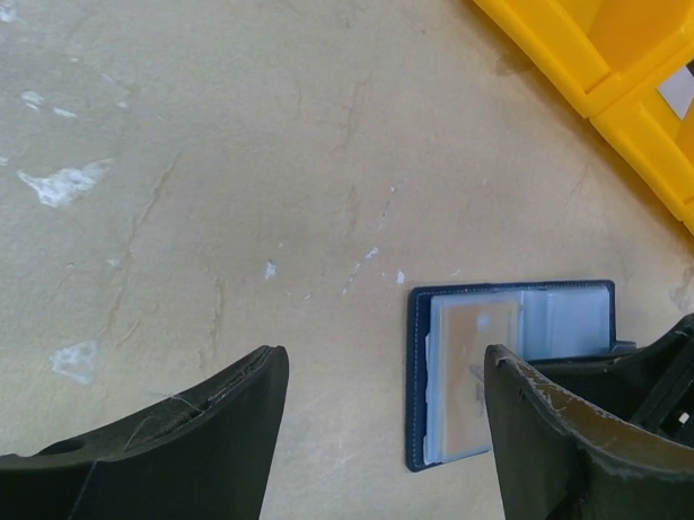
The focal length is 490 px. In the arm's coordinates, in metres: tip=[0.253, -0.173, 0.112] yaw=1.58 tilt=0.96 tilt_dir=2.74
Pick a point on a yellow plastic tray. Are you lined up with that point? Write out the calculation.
Yellow plastic tray: pixel (609, 45)
Where the gripper would land if lowered vertically: (287, 329)
Error right in the image ≈ 0.192 m
Error up in the image ≈ 0.173 m
Image right, in the arm's axes = (cos(yaw), sin(yaw)) = (cos(1.58), sin(1.58)) = (-0.009, 1.000)
Image up, in the arm's axes = (-sin(yaw), cos(yaw)) = (-1.000, -0.009)
Move = error right × image right + error up × image up = 0.192 × (-0.009, 1.000) + 0.173 × (-1.000, -0.009) = (-0.175, 0.190) m
Goal = tip + move = (0.253, -0.173) + (-0.175, 0.190) = (0.078, 0.017) m
Distance to move = √((-0.175)² + 0.190²) = 0.258 m
Lined up (within 0.02 m)? 0.258 ≥ 0.02, so no
